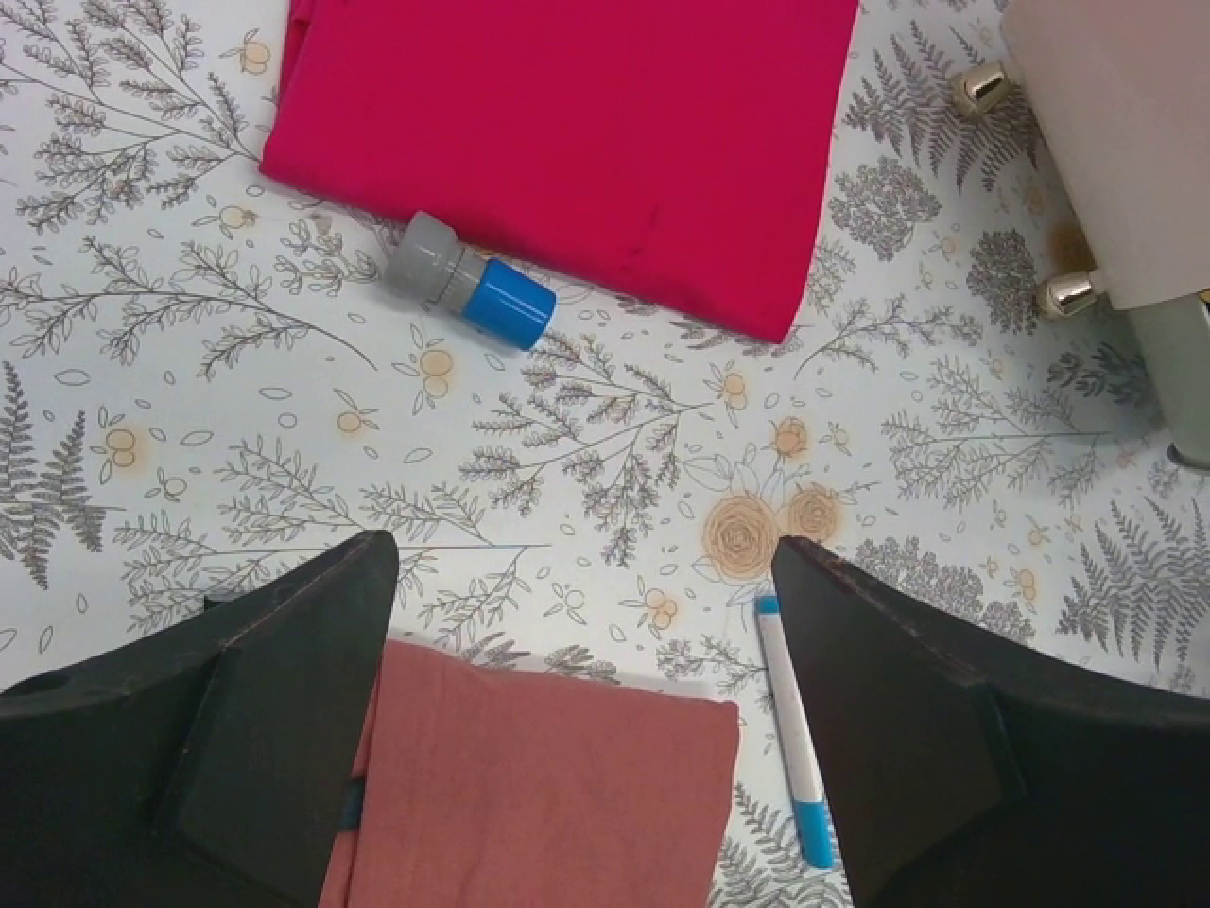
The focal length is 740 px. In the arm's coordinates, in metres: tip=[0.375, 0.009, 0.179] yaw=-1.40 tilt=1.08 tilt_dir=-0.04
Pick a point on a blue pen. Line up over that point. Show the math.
Blue pen: pixel (796, 774)
Spot straight below the gripper: (445, 567)
Offset right in the image ≈ 0.161 m
Offset up in the image ≈ -0.092 m
Image right, in the arm's axes = (cos(yaw), sin(yaw)) = (cos(-1.40), sin(-1.40)) = (0.170, -0.985)
Image up, in the arm's axes = (-sin(yaw), cos(yaw)) = (0.985, 0.170)
Move = offset right × image right + offset up × image up = 0.161 × (0.170, -0.985) + (-0.092) × (0.985, 0.170) = (-0.063, -0.174) m
Target = tip + move = (0.375, 0.009) + (-0.063, -0.174) = (0.312, -0.165) m
Distance to move = √((-0.063)² + (-0.174)²) = 0.185 m
Lined up before the move (within 0.02 m)? 0.185 ≥ 0.02, so no
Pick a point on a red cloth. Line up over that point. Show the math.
Red cloth: pixel (632, 146)
Spot straight below the gripper: (445, 567)
Offset right in the image ≈ 0.070 m
Offset up in the image ≈ 0.184 m
Image right, in the arm's axes = (cos(yaw), sin(yaw)) = (cos(-1.40), sin(-1.40)) = (0.170, -0.985)
Image up, in the arm's axes = (-sin(yaw), cos(yaw)) = (0.985, 0.170)
Move = offset right × image right + offset up × image up = 0.070 × (0.170, -0.985) + 0.184 × (0.985, 0.170) = (0.193, -0.038) m
Target = tip + move = (0.375, 0.009) + (0.193, -0.038) = (0.568, -0.029) m
Distance to move = √(0.193² + (-0.038)²) = 0.197 m
Lined up before the move (within 0.02 m)? 0.197 ≥ 0.02, so no
